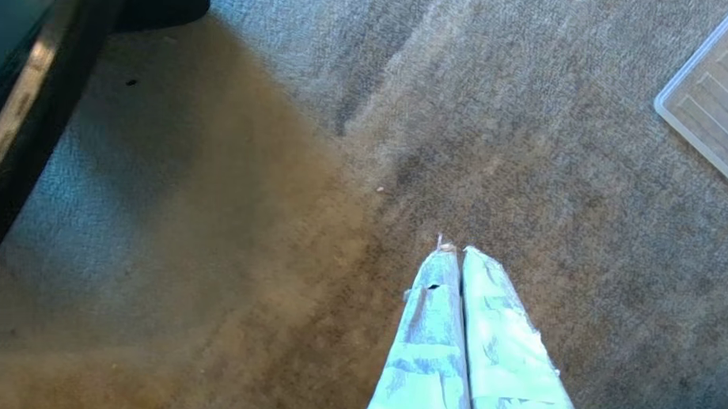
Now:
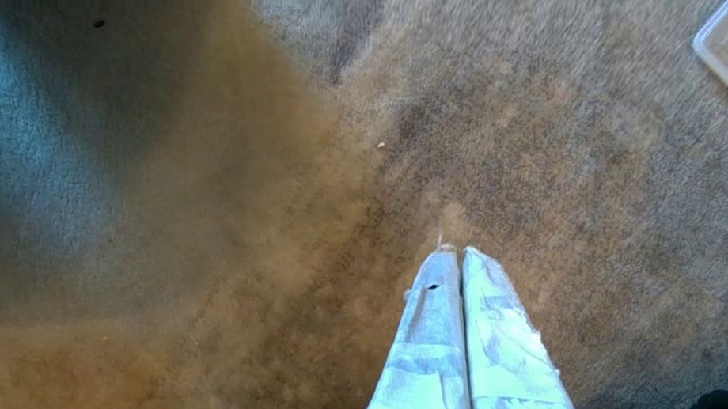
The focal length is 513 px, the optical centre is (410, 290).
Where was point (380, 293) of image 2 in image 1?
[377, 324]
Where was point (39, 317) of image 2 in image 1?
[54, 346]
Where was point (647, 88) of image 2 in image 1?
[617, 141]
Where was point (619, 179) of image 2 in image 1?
[596, 221]
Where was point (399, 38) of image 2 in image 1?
[397, 97]
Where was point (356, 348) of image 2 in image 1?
[354, 376]
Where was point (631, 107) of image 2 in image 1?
[603, 158]
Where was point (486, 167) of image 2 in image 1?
[475, 209]
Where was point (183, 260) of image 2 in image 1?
[194, 292]
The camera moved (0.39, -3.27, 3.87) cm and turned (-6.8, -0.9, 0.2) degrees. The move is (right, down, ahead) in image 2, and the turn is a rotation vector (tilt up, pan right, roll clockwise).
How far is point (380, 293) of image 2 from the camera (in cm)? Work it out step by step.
In image 1: (377, 324)
Lens distortion: small
With the camera's turn undone = (377, 324) rotated by (6.8, 0.9, -0.2) degrees = (385, 263)
Disparity in y = 263 - 293 = -30 px
Pixels from centre = 263 - 290 = -27 px
Depth = (focal length · move down - pixels from centre · move ahead) / disparity = (513 · (-3.27) - (-27) · 3.87) / (-30) = (-1677.51 - (-104.49)) / (-30) = -1573.02 / (-30) = 52.4 cm
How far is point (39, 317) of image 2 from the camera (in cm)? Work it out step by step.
In image 1: (54, 346)
Lens distortion: small
With the camera's turn undone = (54, 346) rotated by (6.8, 0.9, -0.2) degrees = (68, 286)
Disparity in y = 286 - 317 = -31 px
Pixels from centre = 286 - 290 = -4 px
Depth = (focal length · move down - pixels from centre · move ahead) / disparity = (513 · (-3.27) - (-4) · 3.87) / (-31) = (-1677.51 - (-15.48)) / (-31) = -1662.03 / (-31) = 53.6 cm
